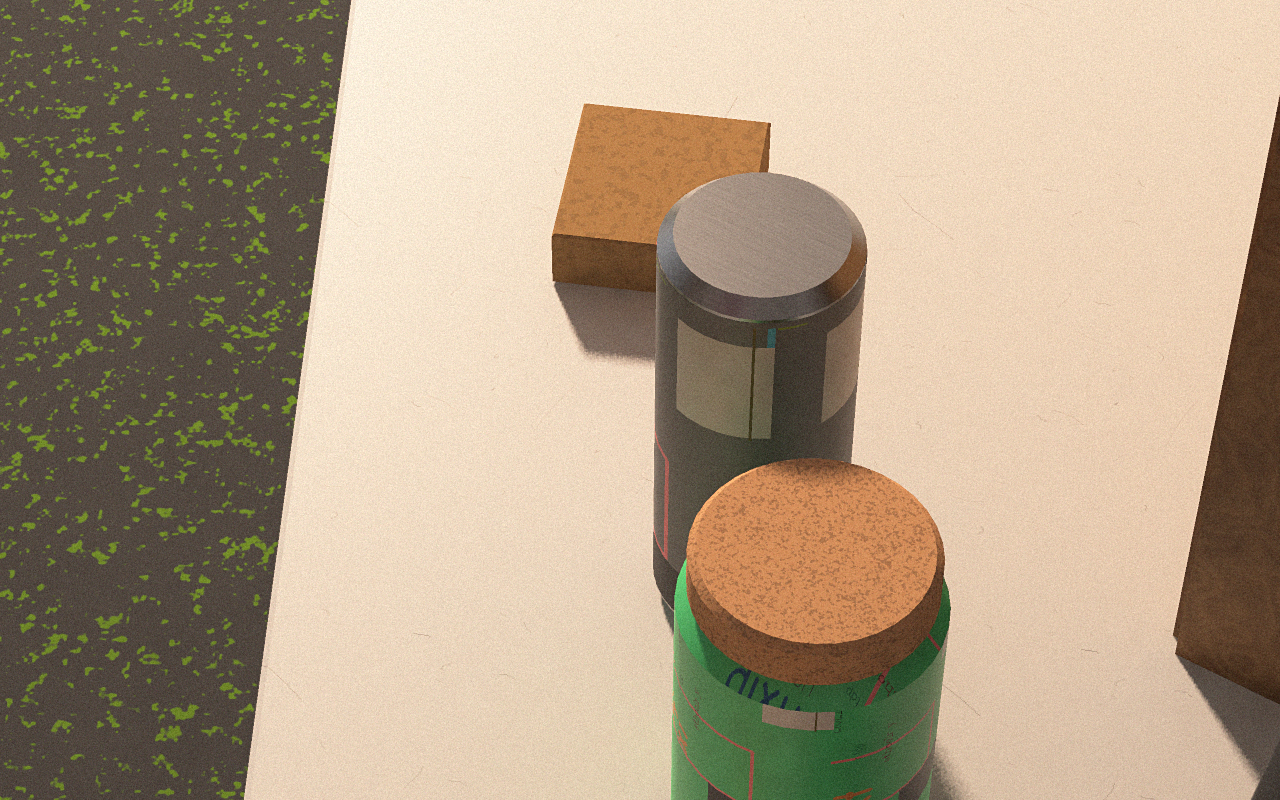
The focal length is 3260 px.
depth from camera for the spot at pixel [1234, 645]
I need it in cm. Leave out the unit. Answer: 88.0
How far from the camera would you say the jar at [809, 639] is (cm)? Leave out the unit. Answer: 75.7
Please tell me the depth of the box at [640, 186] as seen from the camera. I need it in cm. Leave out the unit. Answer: 99.3
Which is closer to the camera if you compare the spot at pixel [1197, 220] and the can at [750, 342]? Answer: can at [750, 342]
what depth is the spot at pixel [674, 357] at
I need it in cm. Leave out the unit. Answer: 82.8
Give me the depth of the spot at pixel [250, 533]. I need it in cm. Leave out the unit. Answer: 187.2
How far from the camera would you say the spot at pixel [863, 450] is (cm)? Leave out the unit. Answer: 94.8
